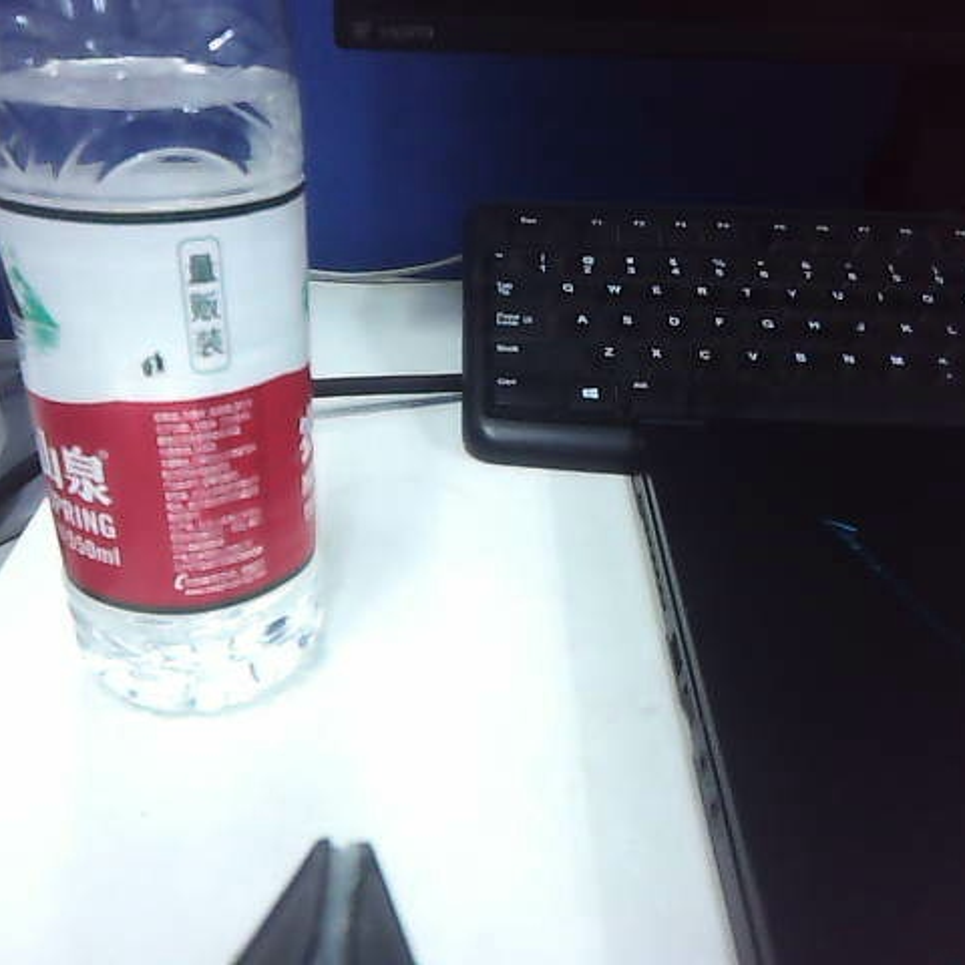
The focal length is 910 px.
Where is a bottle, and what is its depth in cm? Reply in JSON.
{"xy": [139, 129], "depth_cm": 16.2}
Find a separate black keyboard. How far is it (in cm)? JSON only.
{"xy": [612, 322], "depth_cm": 37.2}
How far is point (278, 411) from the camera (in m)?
0.199
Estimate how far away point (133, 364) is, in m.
0.179
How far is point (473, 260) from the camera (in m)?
0.402
